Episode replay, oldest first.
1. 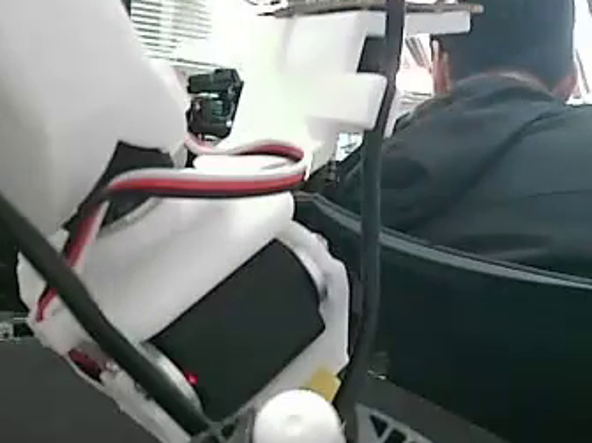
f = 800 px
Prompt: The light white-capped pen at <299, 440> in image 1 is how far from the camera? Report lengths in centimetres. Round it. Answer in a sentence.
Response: The distance between the lens and the light white-capped pen at <299, 440> in image 1 is 12 cm.

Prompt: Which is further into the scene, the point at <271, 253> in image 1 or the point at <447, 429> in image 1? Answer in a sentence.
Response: Out of the point at <271, 253> in image 1 and the point at <447, 429> in image 1, the one further from the camera is the point at <447, 429> in image 1.

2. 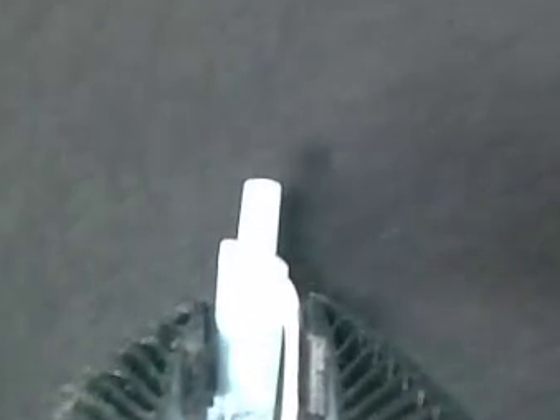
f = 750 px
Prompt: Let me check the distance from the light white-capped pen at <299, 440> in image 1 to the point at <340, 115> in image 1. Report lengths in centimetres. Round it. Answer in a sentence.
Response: distance from the light white-capped pen at <299, 440> in image 1 to the point at <340, 115> in image 1 is roughly 7 cm

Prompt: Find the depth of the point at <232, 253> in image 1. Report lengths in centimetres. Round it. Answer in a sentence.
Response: The camera's distance to the point at <232, 253> in image 1 comes out to 15 cm.

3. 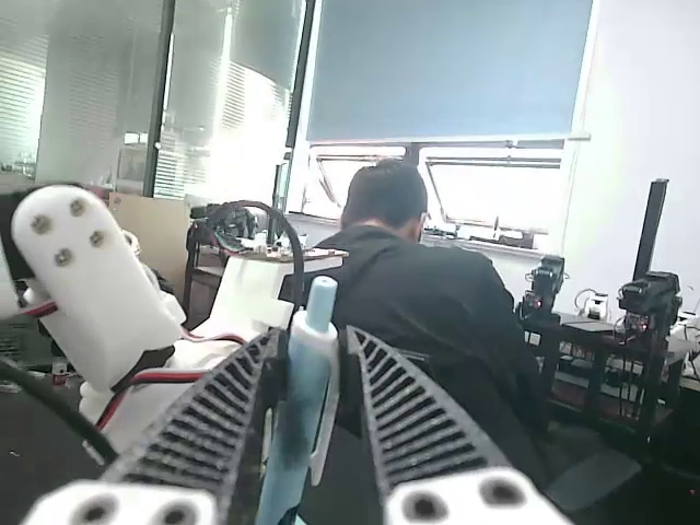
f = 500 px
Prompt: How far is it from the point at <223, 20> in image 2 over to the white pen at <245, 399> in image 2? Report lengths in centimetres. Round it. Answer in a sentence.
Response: A string stretched from the point at <223, 20> in image 2 to the white pen at <245, 399> in image 2 would measure 6 cm.

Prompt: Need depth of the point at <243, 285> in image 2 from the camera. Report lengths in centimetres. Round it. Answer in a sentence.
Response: By my estimate, the point at <243, 285> in image 2 is 12 cm from the camera.

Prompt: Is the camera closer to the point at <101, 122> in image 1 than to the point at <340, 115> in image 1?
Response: yes

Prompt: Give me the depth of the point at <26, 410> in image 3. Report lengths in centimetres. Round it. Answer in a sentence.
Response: Seen from the camera, the point at <26, 410> in image 3 lies at a depth of 53 cm.

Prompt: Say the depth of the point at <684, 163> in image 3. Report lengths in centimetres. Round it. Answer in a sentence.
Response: Relative to the camera, the point at <684, 163> in image 3 sits at a depth of 165 cm.

